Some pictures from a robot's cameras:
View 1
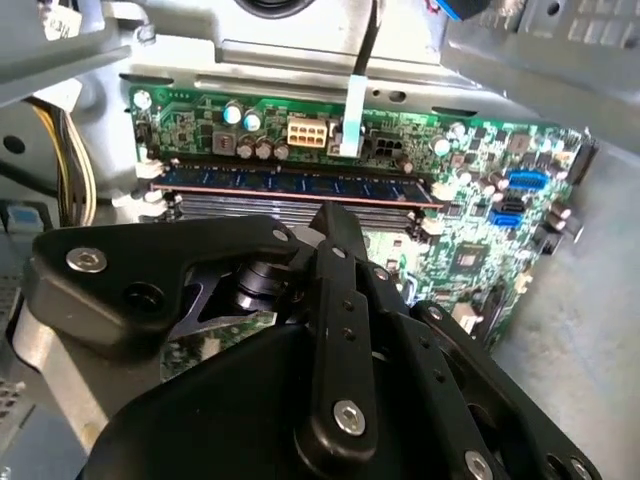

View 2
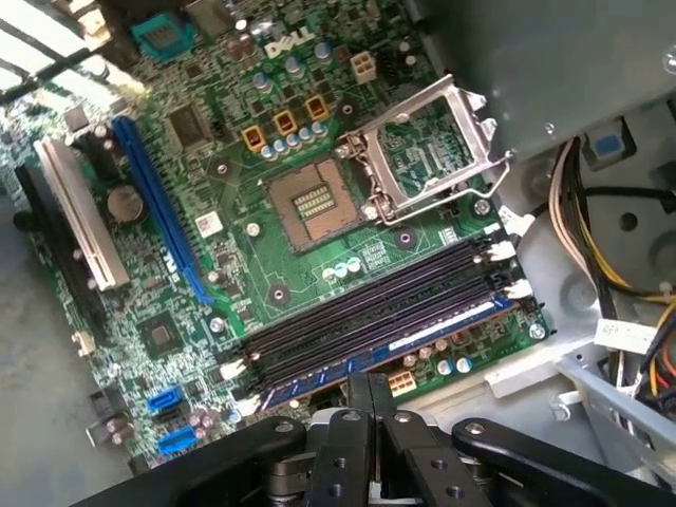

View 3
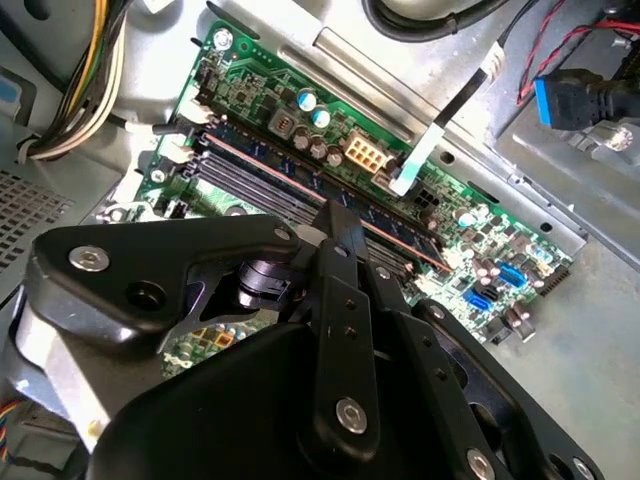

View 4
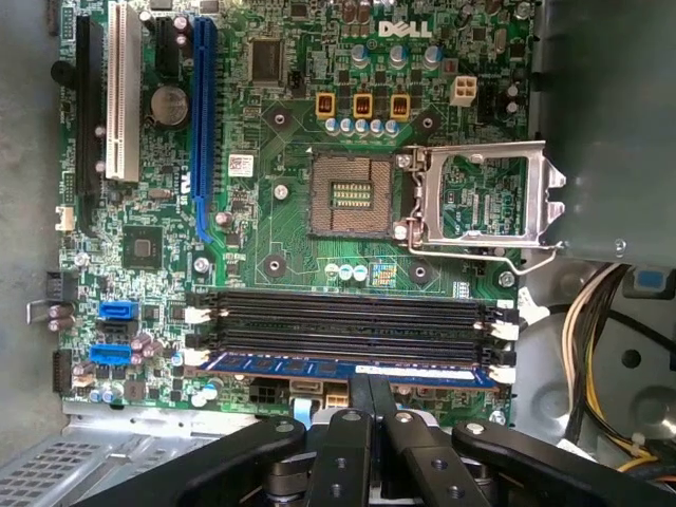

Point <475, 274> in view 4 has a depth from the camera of 8 in.
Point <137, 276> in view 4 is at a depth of 9 in.
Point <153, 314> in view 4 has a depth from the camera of 9 in.
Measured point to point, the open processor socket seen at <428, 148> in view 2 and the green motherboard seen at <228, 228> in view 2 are 5 in apart.
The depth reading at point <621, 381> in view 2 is 8 in.
